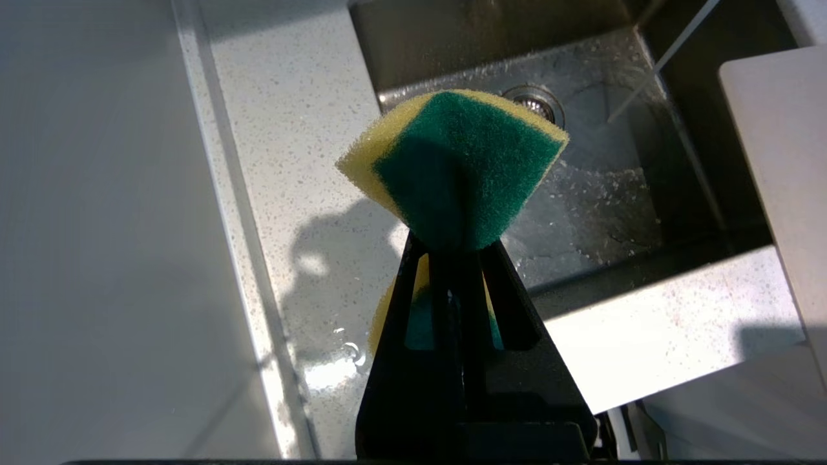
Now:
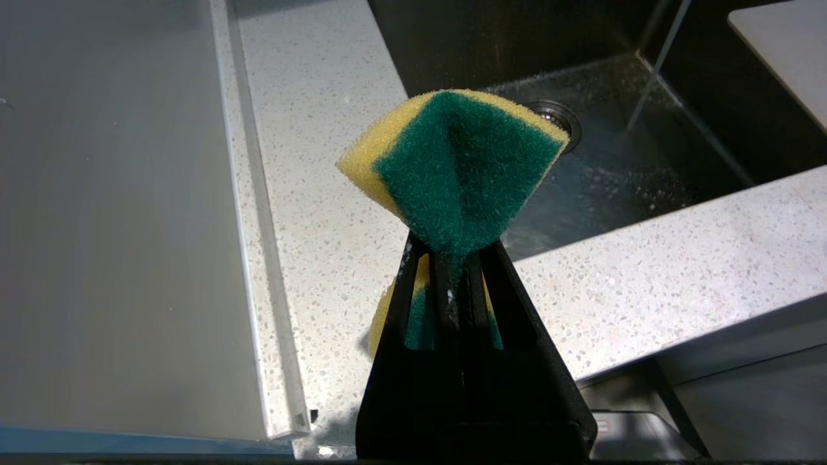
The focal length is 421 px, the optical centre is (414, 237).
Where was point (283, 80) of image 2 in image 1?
[272, 132]
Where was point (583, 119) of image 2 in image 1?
[567, 107]
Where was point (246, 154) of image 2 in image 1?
[253, 251]
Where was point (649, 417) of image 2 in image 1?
hidden
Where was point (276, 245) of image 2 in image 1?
[286, 319]
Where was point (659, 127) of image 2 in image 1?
[639, 122]
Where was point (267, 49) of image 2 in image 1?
[251, 88]
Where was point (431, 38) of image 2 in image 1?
[419, 29]
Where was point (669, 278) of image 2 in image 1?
[604, 354]
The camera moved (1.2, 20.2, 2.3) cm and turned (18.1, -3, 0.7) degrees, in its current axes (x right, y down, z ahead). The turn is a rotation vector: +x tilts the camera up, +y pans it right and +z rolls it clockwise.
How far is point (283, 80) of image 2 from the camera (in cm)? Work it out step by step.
Match in image 1: (272, 132)
Lens distortion: small
With the camera's turn undone = (272, 132) rotated by (-18.1, 3, -0.7) degrees = (299, 269)
Disparity in y = 269 − 80 = 189 px
Pixels from centre = 269 − 237 = 32 px
Depth = (focal length × move down − pixels from centre × move ahead) / disparity = (421 × 20.2 − 32 × 2.3) / 189 = (8504.2 − 73.6) / 189 = 8430.6 / 189 = 44.6 cm
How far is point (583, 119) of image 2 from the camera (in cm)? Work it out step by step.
Match in image 1: (567, 107)
Lens distortion: small
With the camera's turn undone = (567, 107) rotated by (-18.1, 3, -0.7) degrees = (584, 241)
Disparity in y = 241 − 119 = 122 px
Pixels from centre = 241 − 237 = 4 px
Depth = (focal length × move down − pixels from centre × move ahead) / disparity = (421 × 20.2 − 4 × 2.3) / 122 = (8504.2 − 9.2) / 122 = 8495 / 122 = 69.6 cm
